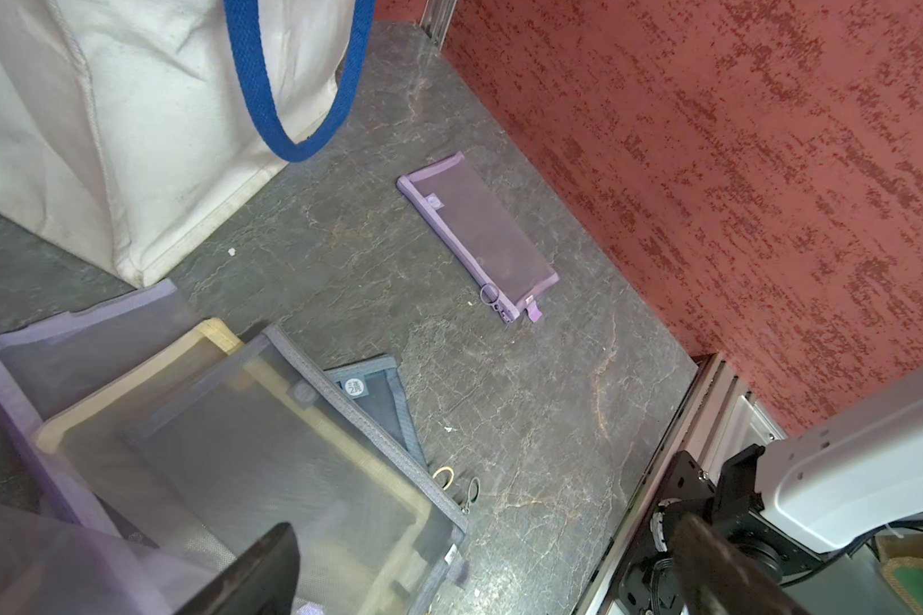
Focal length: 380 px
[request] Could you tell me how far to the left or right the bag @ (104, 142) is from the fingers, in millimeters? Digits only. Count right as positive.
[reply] -210
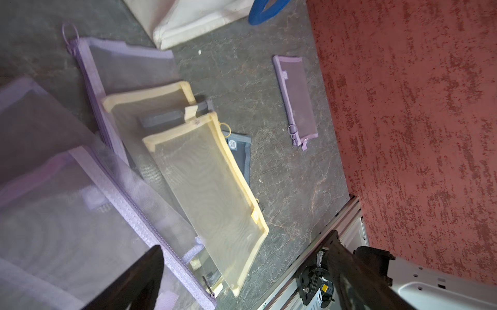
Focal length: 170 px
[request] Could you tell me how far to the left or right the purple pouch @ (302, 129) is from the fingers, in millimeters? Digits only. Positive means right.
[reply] +149
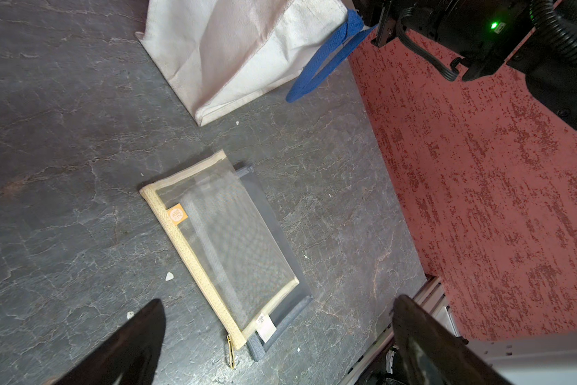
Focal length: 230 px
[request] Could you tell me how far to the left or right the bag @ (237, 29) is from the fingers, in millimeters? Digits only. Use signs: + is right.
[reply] -46
